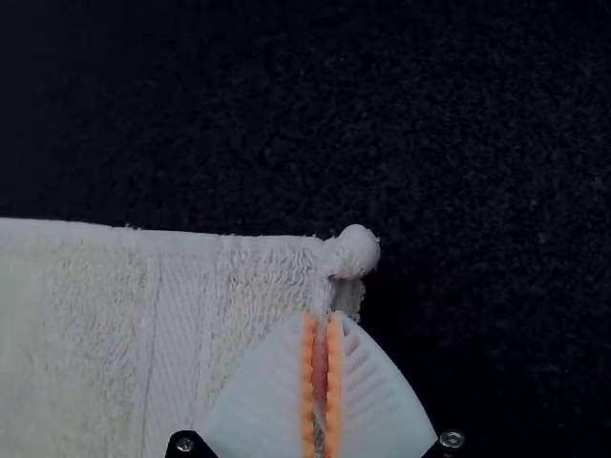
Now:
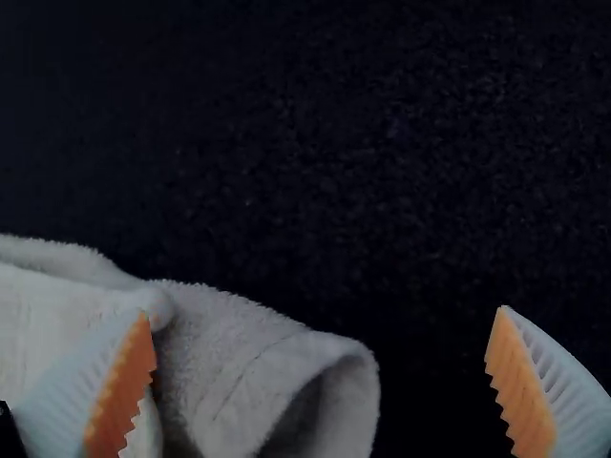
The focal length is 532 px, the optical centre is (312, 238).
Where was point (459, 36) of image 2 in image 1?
out of view
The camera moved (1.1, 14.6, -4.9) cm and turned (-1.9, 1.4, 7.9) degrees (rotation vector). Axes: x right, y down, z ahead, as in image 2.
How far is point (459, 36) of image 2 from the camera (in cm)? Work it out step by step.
In image 1: out of view, so can't triangulate
Estimated depth: about 14.9 cm
